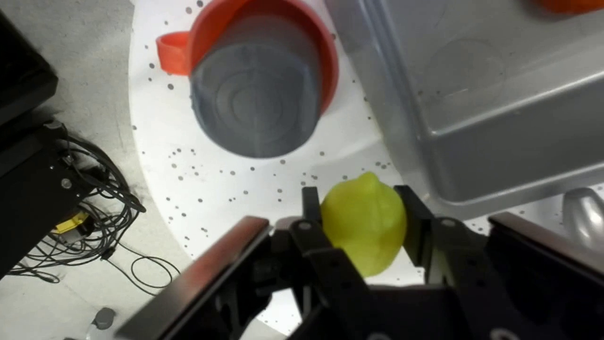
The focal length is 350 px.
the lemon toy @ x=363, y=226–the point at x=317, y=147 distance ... 0.066 m
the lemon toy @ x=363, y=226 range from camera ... 0.140 m
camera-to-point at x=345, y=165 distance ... 0.198 m
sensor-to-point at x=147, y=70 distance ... 0.181 m
